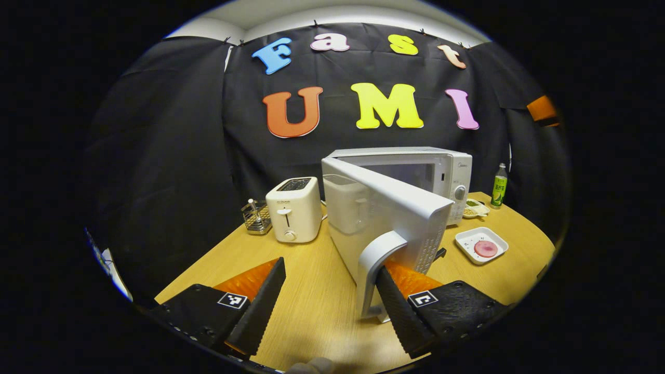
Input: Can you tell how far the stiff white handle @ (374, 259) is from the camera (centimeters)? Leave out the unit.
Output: 11.7
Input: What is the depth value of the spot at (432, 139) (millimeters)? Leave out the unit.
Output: 701
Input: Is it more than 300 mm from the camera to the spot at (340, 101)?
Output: Yep.
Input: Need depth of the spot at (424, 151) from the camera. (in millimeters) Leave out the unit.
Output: 378
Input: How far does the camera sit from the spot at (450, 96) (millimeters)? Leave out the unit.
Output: 598
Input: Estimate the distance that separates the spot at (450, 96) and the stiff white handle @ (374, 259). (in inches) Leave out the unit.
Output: 40.6
